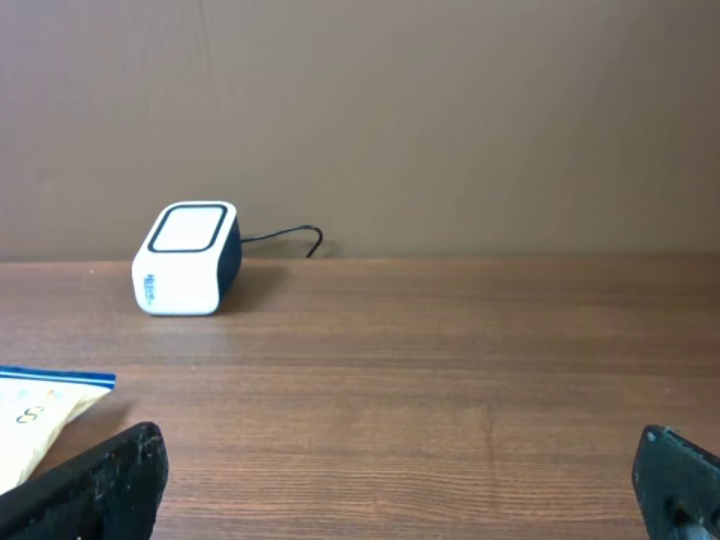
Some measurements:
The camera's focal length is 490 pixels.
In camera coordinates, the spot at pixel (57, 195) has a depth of 655 mm.
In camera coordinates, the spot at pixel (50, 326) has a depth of 521 mm.
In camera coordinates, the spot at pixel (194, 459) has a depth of 340 mm.
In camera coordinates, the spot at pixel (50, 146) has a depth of 628 mm.
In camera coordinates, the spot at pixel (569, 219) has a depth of 596 mm.
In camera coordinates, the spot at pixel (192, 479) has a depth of 324 mm.
